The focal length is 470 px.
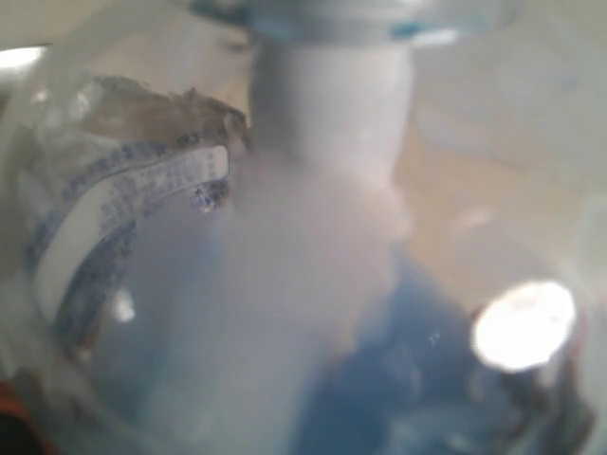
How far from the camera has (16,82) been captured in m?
0.309

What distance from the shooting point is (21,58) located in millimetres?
331

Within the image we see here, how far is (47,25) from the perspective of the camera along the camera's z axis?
1.204 feet

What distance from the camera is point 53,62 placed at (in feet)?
1.098

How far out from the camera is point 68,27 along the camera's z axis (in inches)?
14.60
